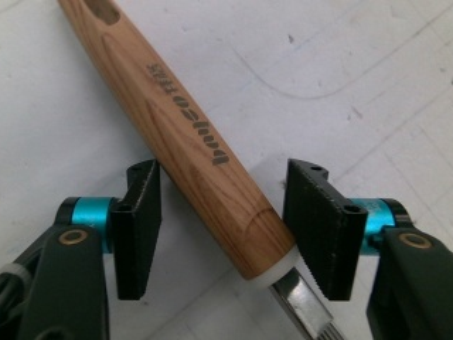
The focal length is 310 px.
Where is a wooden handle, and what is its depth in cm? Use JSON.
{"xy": [201, 165], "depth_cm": 7.8}
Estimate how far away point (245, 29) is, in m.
0.120
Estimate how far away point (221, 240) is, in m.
0.093
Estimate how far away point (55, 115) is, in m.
0.107
